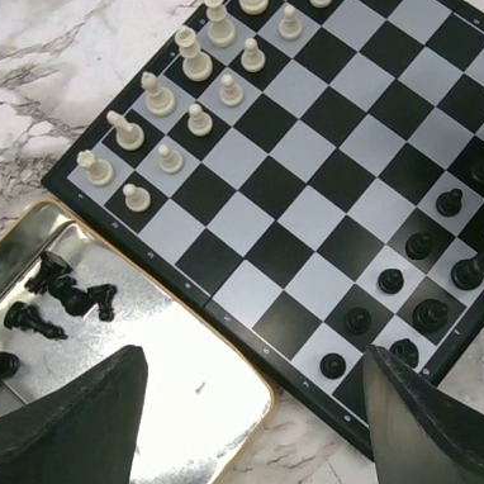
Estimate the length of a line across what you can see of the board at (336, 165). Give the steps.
Actual span ≈ 27.7 cm
Edge pixels: (205, 320), (471, 8)
Apparent span = √((471 - 205)² + (320 - 8)²) = 410 px
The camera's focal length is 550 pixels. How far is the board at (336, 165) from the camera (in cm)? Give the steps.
Depth = focal length × actual span / apparent span = 550 × 27.7 / 410 = 37.2 cm
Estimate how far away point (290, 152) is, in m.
0.360
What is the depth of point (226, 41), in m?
0.371
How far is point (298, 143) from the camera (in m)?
0.360
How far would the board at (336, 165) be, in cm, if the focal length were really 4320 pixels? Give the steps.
Depth = focal length × actual span / apparent span = 4320 × 27.7 / 410 = 291.9 cm
